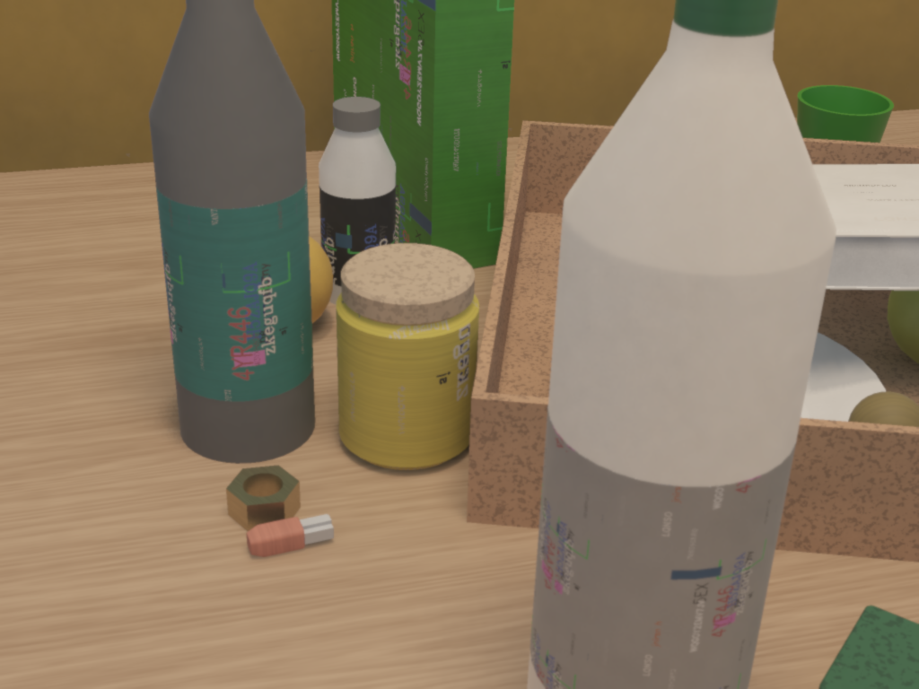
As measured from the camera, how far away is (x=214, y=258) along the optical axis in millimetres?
617

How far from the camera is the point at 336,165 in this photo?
2.601 feet

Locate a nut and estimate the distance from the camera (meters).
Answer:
[262, 496], 0.649 meters

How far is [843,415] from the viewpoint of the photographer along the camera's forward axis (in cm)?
71.0

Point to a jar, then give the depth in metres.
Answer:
(406, 354), 0.634 metres

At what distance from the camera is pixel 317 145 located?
1168 mm

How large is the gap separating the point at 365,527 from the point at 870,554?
0.830 ft

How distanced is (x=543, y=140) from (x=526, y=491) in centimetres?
39.6

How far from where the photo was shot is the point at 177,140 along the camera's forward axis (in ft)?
1.94

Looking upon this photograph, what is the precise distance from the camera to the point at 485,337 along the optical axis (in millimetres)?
654

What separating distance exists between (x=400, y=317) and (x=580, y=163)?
0.37 m

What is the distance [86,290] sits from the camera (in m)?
0.85

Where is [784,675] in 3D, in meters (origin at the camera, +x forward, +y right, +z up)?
(0.551, 0.143, -0.146)

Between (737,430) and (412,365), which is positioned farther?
(412,365)

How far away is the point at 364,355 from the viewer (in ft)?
2.11

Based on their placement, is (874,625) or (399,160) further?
(399,160)

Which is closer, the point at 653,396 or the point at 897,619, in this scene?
the point at 653,396

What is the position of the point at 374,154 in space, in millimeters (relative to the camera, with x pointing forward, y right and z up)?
(794, -54, 121)

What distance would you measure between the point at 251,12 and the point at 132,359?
0.27 m
